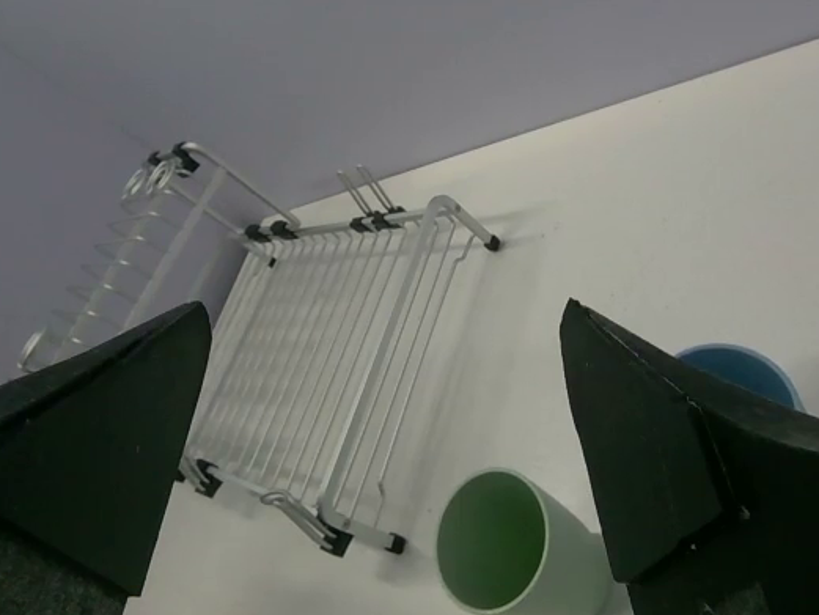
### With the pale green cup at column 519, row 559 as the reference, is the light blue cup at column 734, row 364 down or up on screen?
up

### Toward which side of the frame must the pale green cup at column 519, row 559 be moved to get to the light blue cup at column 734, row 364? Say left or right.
right

